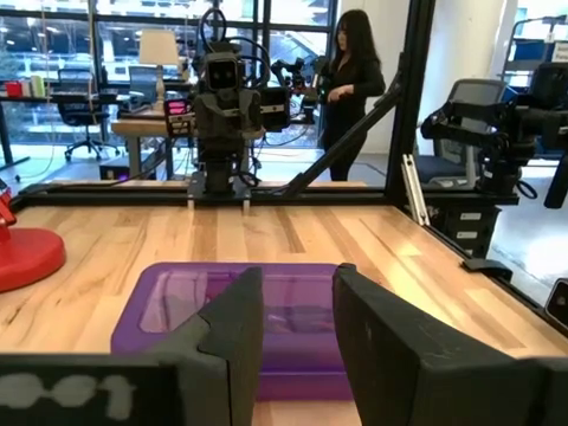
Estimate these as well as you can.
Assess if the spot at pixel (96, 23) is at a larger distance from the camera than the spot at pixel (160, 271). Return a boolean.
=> true
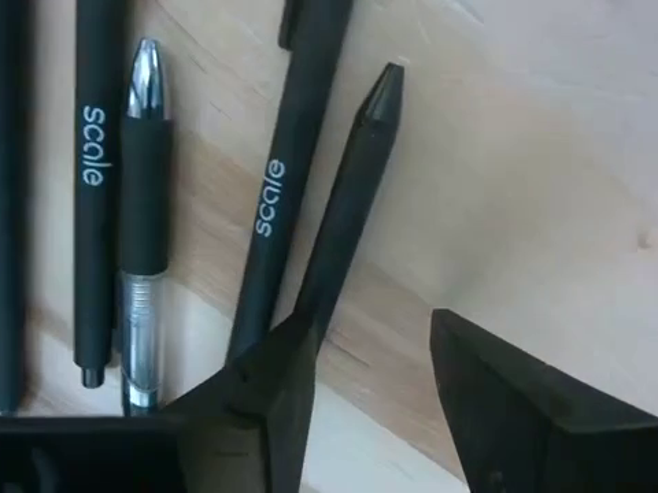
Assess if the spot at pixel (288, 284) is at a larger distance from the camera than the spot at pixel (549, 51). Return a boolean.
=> true
